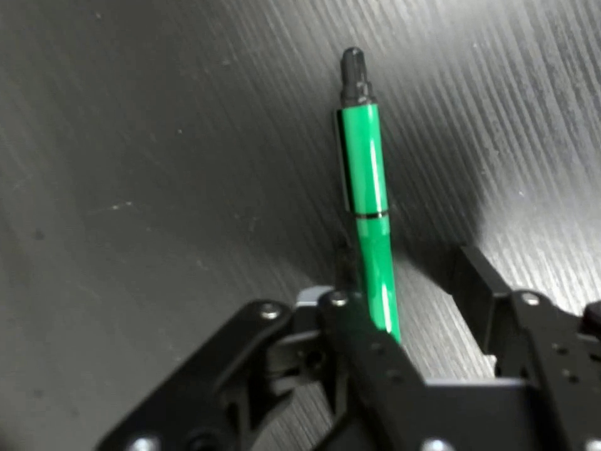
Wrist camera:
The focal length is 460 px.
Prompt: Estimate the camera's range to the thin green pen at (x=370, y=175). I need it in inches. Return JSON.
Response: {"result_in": 5.9}

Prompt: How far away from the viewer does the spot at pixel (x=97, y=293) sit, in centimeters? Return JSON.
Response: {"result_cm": 17.8}

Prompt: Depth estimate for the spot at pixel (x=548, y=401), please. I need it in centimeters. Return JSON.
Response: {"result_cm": 8.0}

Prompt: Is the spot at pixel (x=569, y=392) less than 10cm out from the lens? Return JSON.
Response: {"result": true}

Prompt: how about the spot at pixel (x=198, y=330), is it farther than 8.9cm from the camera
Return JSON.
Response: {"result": true}

